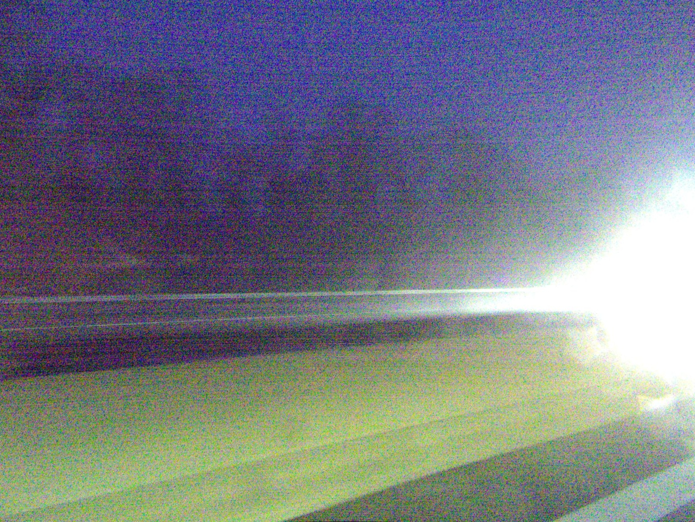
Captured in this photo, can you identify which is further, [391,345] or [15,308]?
[15,308]

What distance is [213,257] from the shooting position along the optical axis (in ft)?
115

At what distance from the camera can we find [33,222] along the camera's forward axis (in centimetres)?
2779

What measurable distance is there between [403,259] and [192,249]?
882 inches

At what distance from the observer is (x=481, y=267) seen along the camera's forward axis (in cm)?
5386

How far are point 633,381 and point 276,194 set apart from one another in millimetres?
48908

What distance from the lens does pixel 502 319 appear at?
573 cm

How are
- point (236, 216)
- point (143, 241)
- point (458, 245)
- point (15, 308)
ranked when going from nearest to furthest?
point (15, 308) < point (143, 241) < point (458, 245) < point (236, 216)

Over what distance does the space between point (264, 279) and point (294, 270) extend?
3.43 meters

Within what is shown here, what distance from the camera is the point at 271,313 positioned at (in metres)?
18.4

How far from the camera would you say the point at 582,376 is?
14.5ft

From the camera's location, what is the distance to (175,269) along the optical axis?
3322 centimetres

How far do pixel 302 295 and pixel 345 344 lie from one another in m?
30.4

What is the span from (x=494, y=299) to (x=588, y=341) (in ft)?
4.22

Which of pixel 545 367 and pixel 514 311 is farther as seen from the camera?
pixel 514 311

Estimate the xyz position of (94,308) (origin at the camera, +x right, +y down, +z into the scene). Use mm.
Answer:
(-14856, 2677, 25148)

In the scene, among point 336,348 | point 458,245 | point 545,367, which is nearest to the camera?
point 336,348

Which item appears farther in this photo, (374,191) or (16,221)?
(374,191)

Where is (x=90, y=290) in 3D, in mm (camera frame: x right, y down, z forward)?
(-15014, 1681, 25043)

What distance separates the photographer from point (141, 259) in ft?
108

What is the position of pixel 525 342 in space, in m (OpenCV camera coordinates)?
(1.67, 0.73, 4.00)

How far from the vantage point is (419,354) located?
3348 millimetres

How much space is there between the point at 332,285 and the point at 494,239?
25.5 m
